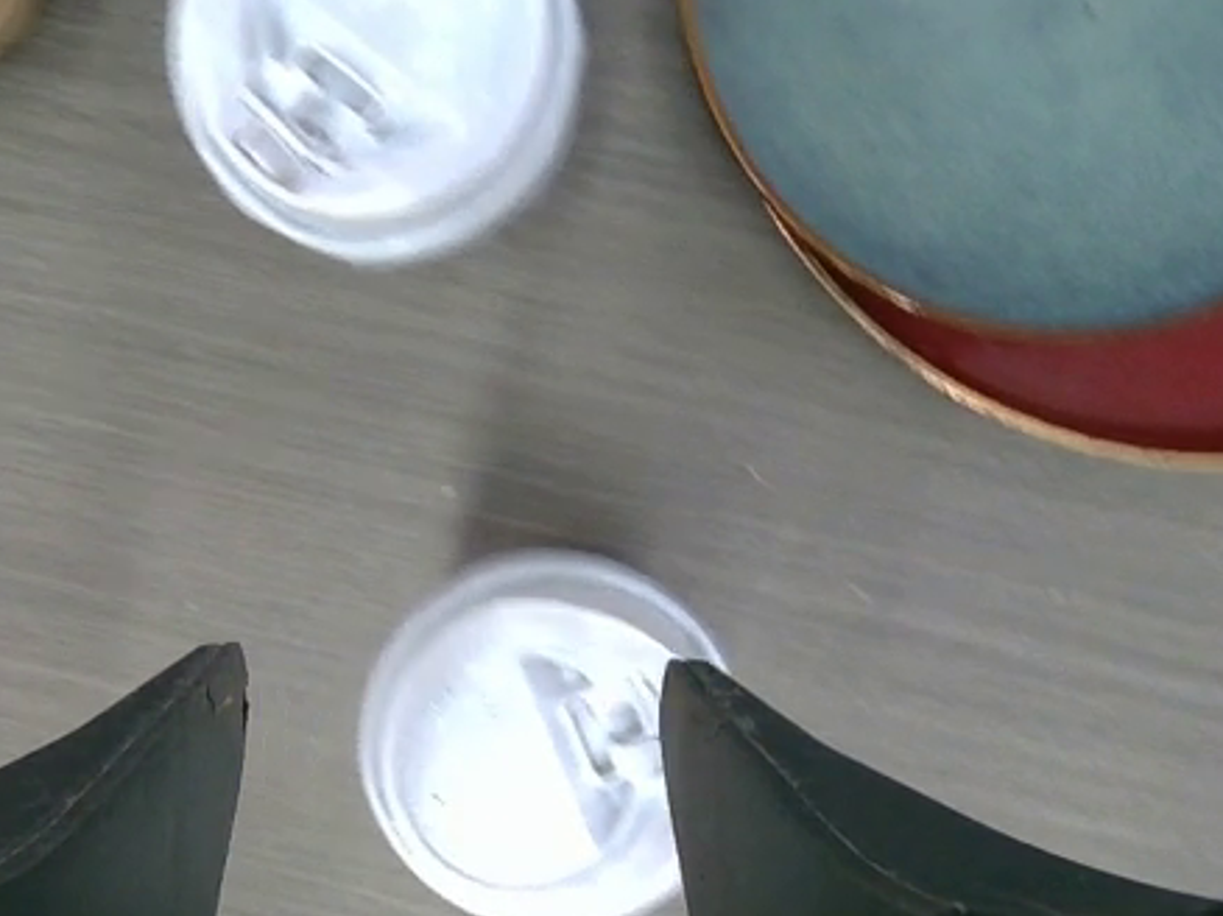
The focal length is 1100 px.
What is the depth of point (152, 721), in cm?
11.4
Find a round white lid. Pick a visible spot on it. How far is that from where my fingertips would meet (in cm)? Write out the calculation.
Where the fingertips would meet: at (447, 683), depth: about 14.9 cm
Round white lid: at (372, 37), depth: about 23.5 cm
Ahead = object depth - fingertip depth = 23.5 - 14.9 = 8.6 cm
Right of the fingertips: about -1.8 cm
Down from the fingertips: about -12.9 cm
Total distance = sqrt(ahead^2 + right^2 + down^2) = sqrt(8.6^2 + (-1.8)^2 + (-12.9)^2) = 15.6 cm
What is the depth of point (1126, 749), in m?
0.339
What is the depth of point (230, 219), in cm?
33.8
